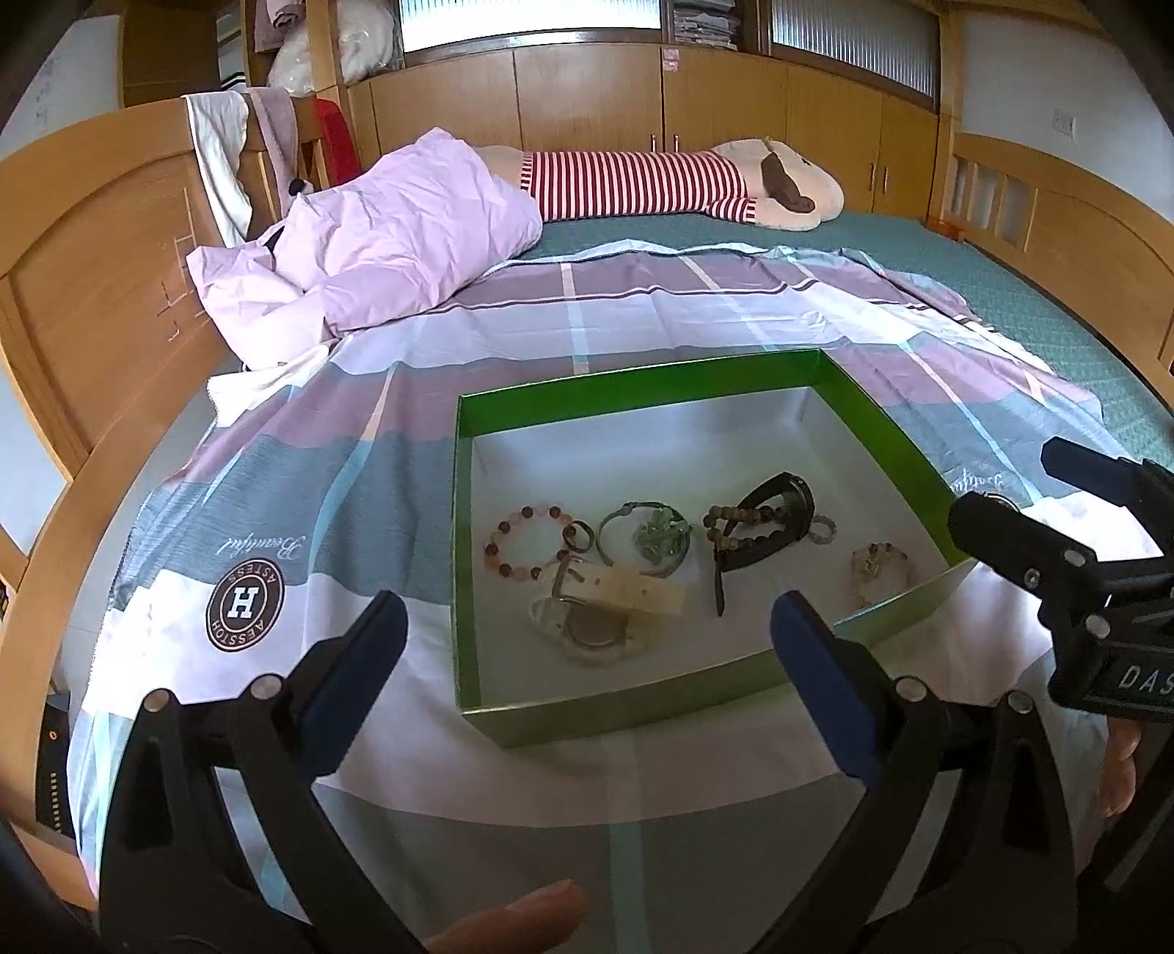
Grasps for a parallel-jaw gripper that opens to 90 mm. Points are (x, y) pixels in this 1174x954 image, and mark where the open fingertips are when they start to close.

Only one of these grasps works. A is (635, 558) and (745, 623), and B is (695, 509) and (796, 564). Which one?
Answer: B

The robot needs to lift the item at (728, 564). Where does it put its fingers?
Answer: [[732, 492], [809, 558]]

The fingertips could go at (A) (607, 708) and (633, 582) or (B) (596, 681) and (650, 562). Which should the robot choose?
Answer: B

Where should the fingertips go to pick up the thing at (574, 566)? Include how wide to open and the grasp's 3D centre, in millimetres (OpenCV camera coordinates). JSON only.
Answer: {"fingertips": [[608, 680], [627, 559]], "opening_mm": 69, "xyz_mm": [16, 73, 214]}

